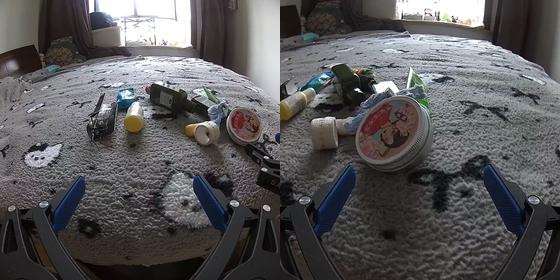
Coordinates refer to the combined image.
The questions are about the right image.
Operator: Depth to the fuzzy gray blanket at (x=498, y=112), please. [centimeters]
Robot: 23.3 centimeters or so.
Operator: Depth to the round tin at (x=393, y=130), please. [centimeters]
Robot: 13.2 centimeters or so.
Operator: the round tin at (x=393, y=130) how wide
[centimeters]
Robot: Probably around 6.5 centimeters.
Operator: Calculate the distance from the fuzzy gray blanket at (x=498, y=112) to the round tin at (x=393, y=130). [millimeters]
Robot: I'd say 179 millimeters.
